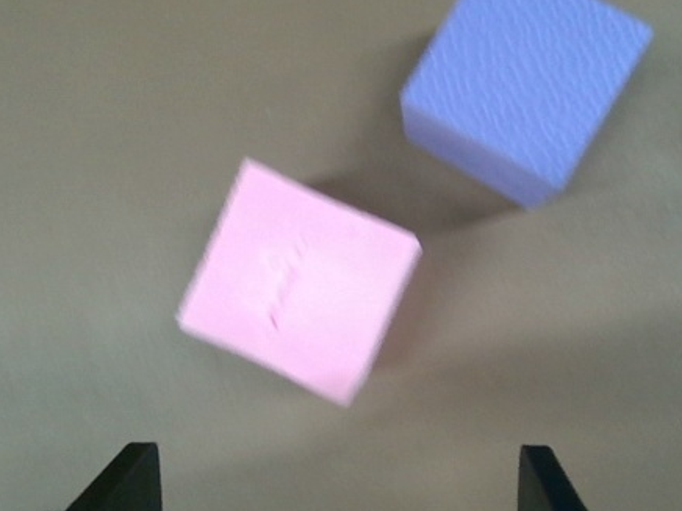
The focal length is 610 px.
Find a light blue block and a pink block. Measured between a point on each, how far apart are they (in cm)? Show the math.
Light blue block: at (513, 88), depth ≈ 19.4 cm
Pink block: at (301, 278), depth ≈ 19.9 cm
Gap across the image ≈ 9.2 cm
Depth gap = 19.9 − 19.4 = 0.5 cm
Straight-line distance = √(gap across the image² + depth gap²) = √(9.2² + 0.5²) = 9.2 cm
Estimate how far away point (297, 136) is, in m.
0.262
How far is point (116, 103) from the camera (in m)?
0.271
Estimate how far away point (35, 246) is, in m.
0.272
